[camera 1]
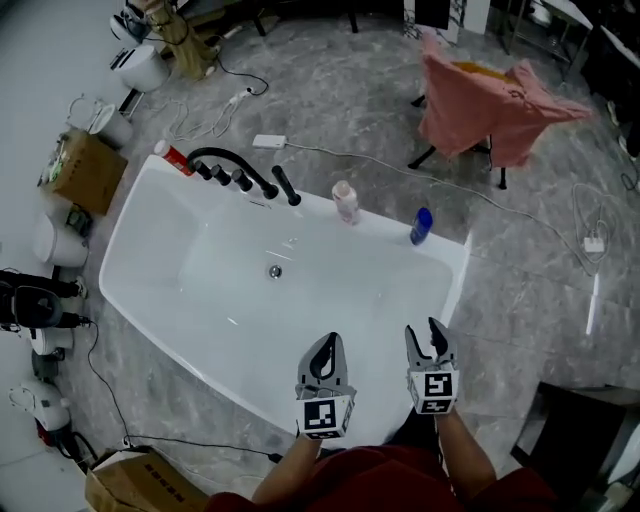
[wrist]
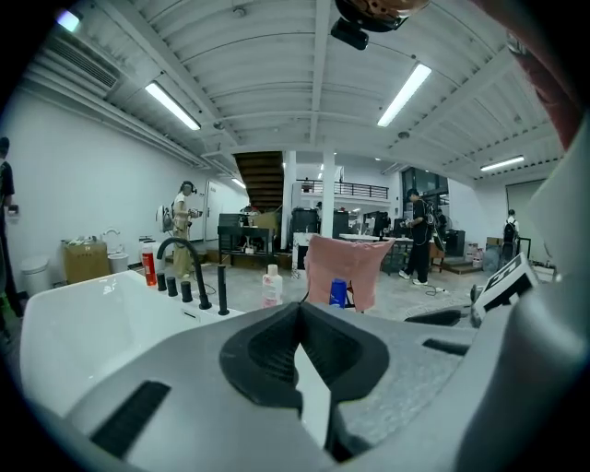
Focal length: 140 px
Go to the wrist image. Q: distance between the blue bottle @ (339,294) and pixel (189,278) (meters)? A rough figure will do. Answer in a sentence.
The estimated distance from pixel (189,278) to the blue bottle @ (339,294) is 2.5m.
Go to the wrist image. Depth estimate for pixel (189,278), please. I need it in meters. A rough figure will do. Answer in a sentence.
The estimated depth of pixel (189,278) from the camera is 1.9m.
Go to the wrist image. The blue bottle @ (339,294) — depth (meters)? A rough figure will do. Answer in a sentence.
The camera is separated from the blue bottle @ (339,294) by 0.4m.
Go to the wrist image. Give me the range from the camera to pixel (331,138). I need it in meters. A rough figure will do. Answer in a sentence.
The estimated depth of pixel (331,138) from the camera is 2.7m.
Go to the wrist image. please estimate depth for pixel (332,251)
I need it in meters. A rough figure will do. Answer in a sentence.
Pixel (332,251) is at a depth of 0.9m.
